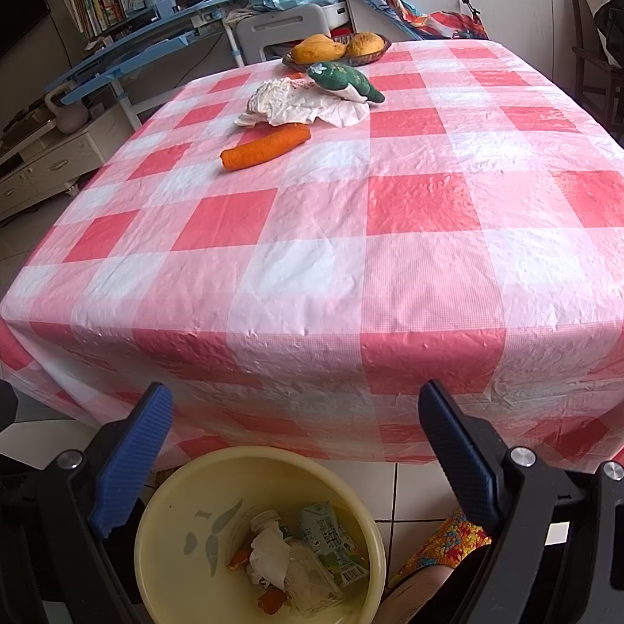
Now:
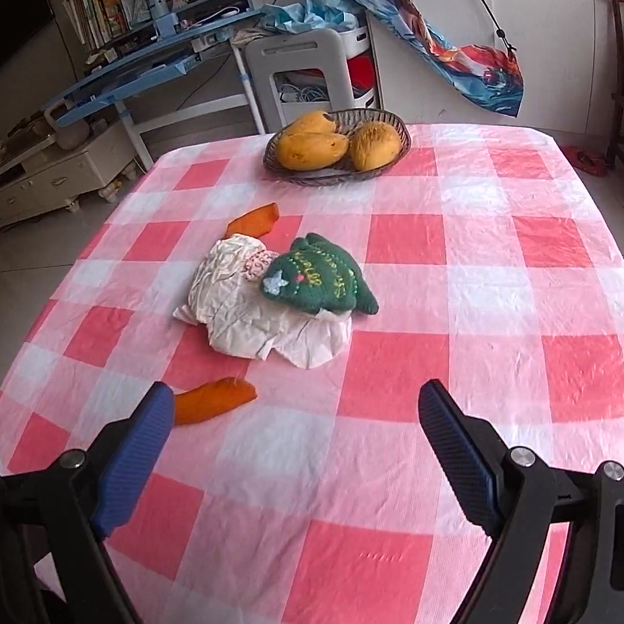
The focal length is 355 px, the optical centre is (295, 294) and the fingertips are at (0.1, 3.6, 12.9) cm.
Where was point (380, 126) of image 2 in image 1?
[367, 35]
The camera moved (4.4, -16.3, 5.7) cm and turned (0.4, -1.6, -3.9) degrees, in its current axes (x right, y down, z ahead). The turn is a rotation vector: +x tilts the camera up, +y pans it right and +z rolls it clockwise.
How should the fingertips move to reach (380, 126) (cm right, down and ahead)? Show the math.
In image 1: (367, 35)
Lens distortion: too large to triangulate
Depth ≈ 28.8 cm
Right of the camera ≈ 7.6 cm
Down from the camera ≈ -15.1 cm
Offset = (right, down, depth) - fingertips = (7.6, -15.1, 28.8) - (0.1, 3.6, 12.9) = (7.5, -18.7, 15.9) cm
Is that point where the fingertips would close? no
